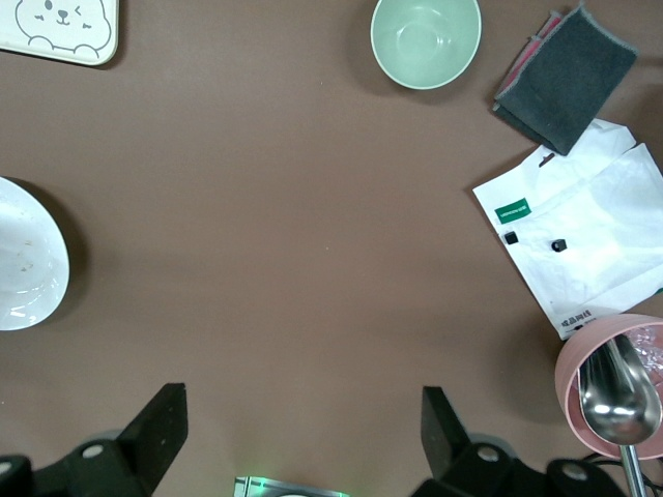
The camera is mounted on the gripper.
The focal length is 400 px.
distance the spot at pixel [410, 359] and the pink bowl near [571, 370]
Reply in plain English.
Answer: In the real scene, the spot at pixel [410, 359] and the pink bowl near [571, 370] are separated by 20.9cm, point to point.
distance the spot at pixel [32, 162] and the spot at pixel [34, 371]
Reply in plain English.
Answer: In the real scene, the spot at pixel [32, 162] and the spot at pixel [34, 371] are separated by 32.6cm, point to point.
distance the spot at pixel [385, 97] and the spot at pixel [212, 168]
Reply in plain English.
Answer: In the real scene, the spot at pixel [385, 97] and the spot at pixel [212, 168] are separated by 24.3cm, point to point.
